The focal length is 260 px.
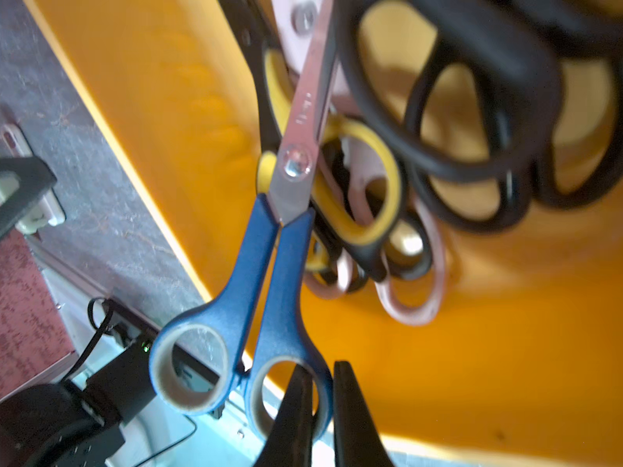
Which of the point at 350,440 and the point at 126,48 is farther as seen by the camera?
the point at 126,48

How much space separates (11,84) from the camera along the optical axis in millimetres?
261

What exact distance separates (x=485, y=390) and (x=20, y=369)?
74.4 centimetres

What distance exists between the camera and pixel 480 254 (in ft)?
0.37

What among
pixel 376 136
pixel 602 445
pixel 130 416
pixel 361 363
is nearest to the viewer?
pixel 602 445

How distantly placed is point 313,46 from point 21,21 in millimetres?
285

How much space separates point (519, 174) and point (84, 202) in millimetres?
367

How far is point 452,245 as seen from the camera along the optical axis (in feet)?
0.38

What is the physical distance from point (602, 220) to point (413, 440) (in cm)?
9.5

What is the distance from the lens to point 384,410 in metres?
0.10

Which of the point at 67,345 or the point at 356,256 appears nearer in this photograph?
the point at 356,256

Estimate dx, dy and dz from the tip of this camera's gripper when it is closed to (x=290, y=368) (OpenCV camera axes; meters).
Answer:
(-0.012, 0.003, 0.013)

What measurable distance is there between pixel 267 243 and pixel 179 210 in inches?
1.86

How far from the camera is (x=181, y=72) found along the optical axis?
122 mm

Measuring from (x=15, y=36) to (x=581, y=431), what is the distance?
40.9cm

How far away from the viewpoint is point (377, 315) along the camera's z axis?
5.17 inches

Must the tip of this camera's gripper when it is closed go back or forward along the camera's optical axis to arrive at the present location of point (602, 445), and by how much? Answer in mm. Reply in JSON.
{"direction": "back", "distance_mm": 36}

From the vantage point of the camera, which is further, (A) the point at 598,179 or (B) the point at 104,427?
(B) the point at 104,427

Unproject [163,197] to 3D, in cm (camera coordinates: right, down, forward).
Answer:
(-5.8, -1.3, 10.6)

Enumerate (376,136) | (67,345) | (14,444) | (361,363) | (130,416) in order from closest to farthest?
1. (376,136)
2. (361,363)
3. (14,444)
4. (130,416)
5. (67,345)

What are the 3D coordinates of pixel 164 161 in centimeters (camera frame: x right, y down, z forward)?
(-6.0, -2.8, 11.0)

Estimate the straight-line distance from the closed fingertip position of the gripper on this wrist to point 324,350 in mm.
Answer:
29

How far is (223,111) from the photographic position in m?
0.14

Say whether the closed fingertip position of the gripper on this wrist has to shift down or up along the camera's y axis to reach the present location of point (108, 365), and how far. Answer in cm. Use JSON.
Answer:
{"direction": "down", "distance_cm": 8.5}

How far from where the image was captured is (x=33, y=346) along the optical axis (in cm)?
50.7

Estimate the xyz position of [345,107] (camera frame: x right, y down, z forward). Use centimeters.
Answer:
(1.3, -4.5, 9.9)

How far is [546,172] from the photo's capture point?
0.08 metres
